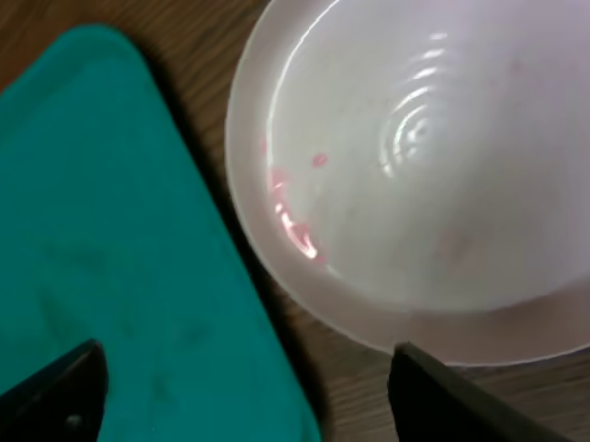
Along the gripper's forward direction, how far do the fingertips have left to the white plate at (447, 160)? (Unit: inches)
4.0 in
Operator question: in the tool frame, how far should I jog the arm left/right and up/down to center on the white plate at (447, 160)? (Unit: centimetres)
right: 9.0 cm; up: 2.1 cm
